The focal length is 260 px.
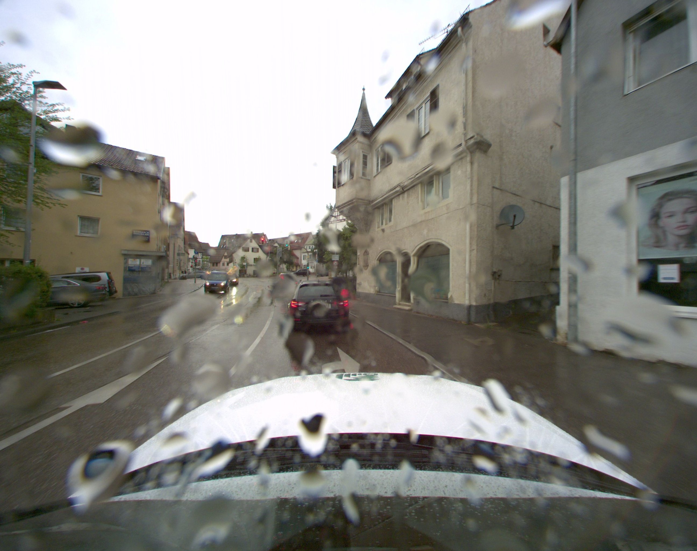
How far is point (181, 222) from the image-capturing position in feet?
186

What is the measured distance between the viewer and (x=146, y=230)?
62.2 ft

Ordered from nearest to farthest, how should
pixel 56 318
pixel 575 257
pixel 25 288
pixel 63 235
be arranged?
1. pixel 575 257
2. pixel 25 288
3. pixel 56 318
4. pixel 63 235

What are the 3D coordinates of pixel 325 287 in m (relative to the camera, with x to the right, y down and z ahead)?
(-0.74, 0.36, 6.83)

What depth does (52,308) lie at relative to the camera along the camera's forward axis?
868 cm

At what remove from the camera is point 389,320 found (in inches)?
352

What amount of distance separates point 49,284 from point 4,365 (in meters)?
2.57

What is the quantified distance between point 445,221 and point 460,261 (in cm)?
161

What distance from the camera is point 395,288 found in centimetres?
1278

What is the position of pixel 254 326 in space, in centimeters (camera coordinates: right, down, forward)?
(-307, 161, 810)

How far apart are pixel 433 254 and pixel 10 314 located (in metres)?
13.2

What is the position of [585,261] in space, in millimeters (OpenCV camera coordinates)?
(4747, -248, 5347)

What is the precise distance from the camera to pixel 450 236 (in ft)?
29.5

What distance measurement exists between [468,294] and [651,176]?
14.8 ft

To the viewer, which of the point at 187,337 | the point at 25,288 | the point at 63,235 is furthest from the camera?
the point at 63,235

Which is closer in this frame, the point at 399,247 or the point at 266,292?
the point at 399,247

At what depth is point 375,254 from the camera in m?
14.6

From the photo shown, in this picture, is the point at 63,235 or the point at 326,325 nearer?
the point at 326,325

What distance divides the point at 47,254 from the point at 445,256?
2354cm

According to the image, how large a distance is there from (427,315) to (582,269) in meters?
4.94

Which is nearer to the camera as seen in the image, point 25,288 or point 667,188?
point 667,188

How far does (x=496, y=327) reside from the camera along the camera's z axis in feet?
24.3

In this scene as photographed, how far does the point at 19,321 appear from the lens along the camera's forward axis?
758 cm
